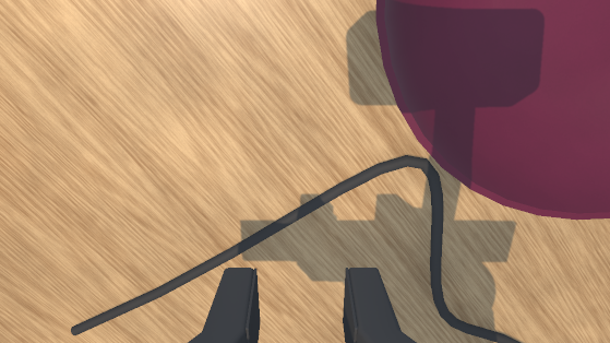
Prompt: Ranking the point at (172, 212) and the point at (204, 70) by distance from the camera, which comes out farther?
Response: point at (172, 212)

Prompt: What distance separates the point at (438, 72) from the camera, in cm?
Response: 17.8

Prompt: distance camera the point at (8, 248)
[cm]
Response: 23.3

